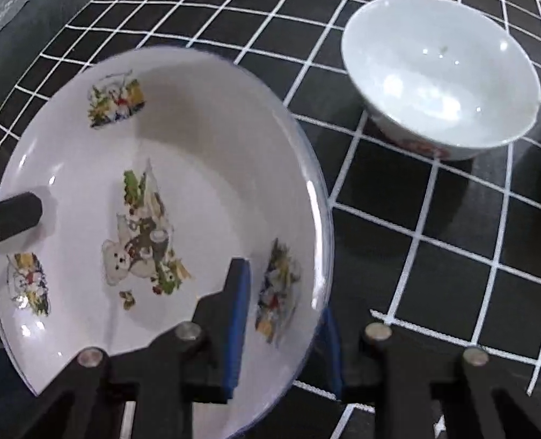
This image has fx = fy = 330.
What is the distance between point (309, 347) and the pale blue bowl seen at (436, 83), measured point to point? In centimetres, please.
17.5
point (13, 62) further from lens than the pale blue bowl seen at (436, 83)
(yes/no)
Yes
Which sits closer to the camera, point (309, 347) or point (24, 252), in this frame?
point (309, 347)
